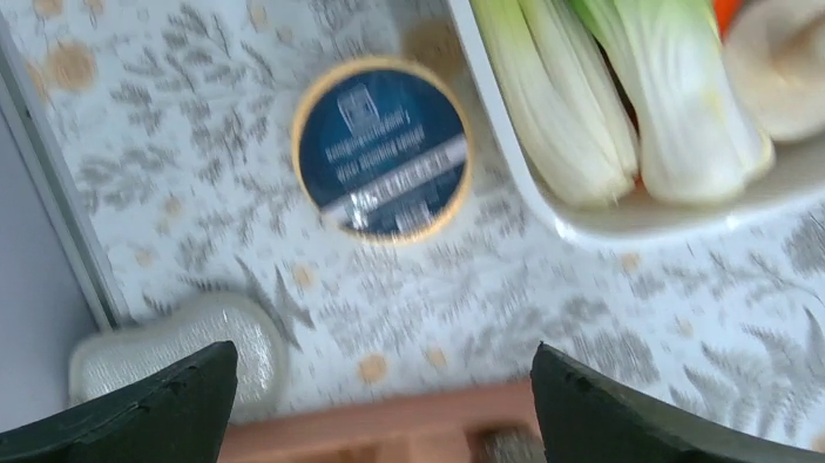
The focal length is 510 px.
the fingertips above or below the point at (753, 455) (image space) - Above
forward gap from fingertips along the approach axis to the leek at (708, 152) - 126 millimetres
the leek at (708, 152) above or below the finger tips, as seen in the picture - Above
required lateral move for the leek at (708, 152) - Right
